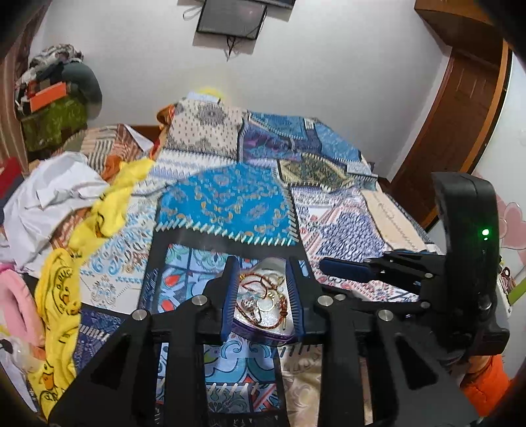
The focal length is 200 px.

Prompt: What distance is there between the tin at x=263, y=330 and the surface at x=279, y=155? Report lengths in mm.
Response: 549 millimetres.

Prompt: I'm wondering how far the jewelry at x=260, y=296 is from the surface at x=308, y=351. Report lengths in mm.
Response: 82 millimetres.

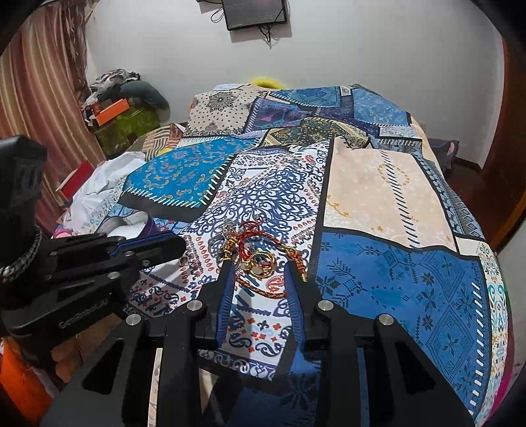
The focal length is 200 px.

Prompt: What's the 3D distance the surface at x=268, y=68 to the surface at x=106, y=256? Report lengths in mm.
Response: 1498 millimetres.

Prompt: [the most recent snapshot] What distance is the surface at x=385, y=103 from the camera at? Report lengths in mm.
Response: 513 millimetres.

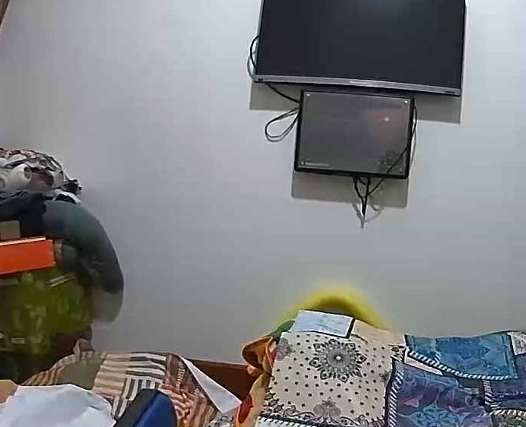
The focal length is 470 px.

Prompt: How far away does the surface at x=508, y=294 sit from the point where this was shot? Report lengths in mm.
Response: 1576 millimetres.

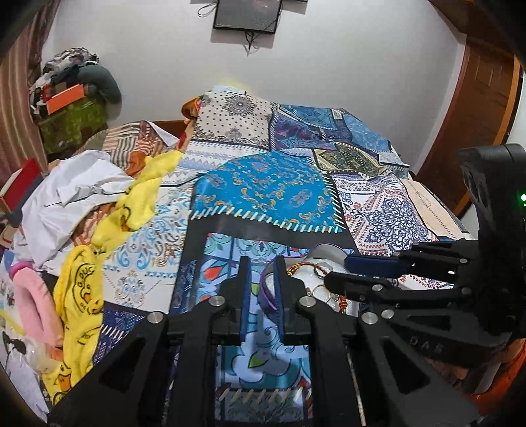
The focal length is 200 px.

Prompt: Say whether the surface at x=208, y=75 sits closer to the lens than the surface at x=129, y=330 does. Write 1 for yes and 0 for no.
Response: 0

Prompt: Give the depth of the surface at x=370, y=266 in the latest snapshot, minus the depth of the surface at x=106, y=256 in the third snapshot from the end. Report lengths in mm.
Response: 22 millimetres.

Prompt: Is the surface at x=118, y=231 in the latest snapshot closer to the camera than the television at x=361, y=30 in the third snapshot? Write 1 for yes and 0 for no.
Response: 1

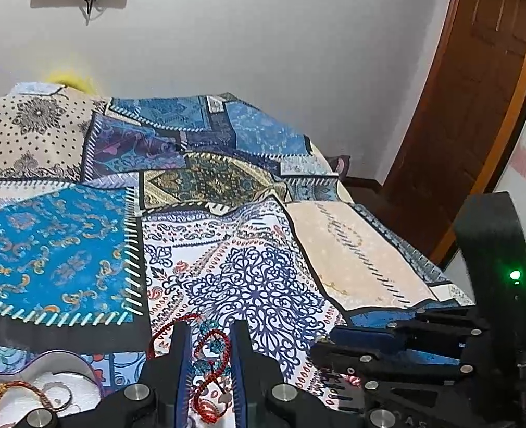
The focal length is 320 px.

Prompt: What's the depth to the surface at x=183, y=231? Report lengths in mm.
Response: 337 millimetres.

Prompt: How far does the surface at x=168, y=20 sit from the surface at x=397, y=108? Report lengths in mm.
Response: 1598 millimetres.

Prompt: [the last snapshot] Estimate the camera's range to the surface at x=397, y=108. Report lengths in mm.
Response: 2051 millimetres.

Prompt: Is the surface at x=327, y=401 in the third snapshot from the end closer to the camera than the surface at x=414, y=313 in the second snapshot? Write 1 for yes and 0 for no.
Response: 0

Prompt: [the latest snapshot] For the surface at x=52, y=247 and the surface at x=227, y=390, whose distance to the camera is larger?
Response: The surface at x=52, y=247.

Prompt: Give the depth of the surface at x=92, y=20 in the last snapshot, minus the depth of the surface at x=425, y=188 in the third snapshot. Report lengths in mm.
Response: -579 millimetres.

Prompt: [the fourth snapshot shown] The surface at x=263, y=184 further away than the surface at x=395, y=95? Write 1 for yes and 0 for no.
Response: 0

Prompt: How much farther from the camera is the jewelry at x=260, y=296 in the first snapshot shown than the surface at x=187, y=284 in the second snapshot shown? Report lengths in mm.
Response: 50 millimetres.

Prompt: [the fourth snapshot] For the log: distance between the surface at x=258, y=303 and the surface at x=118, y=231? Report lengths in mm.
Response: 324 millimetres.

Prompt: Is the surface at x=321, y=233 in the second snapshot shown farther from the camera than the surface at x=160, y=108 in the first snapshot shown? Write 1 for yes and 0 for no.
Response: 0

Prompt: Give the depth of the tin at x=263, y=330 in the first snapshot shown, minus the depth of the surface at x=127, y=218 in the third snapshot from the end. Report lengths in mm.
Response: -1697 millimetres.

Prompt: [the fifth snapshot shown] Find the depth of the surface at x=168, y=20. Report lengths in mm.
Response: 1194 millimetres.

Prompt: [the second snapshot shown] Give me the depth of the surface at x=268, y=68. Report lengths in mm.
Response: 1144 millimetres.

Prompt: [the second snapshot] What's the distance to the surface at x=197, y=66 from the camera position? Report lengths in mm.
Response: 1202 millimetres.

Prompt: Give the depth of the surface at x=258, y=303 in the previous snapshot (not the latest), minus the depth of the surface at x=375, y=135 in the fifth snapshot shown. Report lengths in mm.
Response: -1941 millimetres.

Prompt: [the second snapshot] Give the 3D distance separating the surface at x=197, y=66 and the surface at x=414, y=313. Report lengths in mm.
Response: 1751 millimetres.

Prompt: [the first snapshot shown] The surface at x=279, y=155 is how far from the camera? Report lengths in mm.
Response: 632 millimetres.

